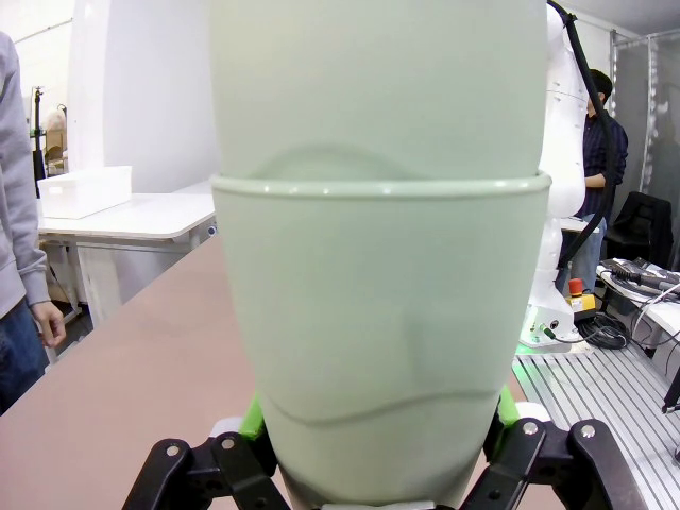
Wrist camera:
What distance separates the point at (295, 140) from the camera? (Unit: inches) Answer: ~2.4 inches
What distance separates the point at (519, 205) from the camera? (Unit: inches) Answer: ~2.5 inches
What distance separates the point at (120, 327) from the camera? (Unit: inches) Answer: ~20.2 inches
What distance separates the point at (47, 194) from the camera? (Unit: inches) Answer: ~45.2 inches
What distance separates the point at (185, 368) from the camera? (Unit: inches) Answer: ~17.3 inches
